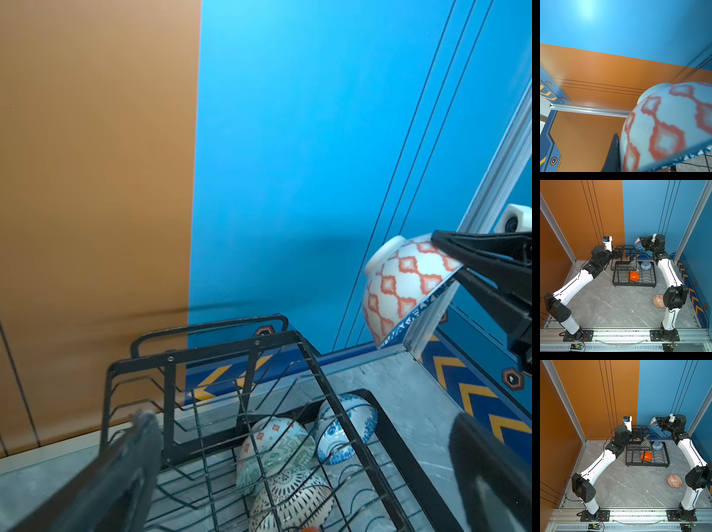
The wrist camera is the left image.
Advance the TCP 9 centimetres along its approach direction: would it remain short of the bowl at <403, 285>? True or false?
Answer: true
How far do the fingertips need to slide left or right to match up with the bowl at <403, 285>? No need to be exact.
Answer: right 7 centimetres
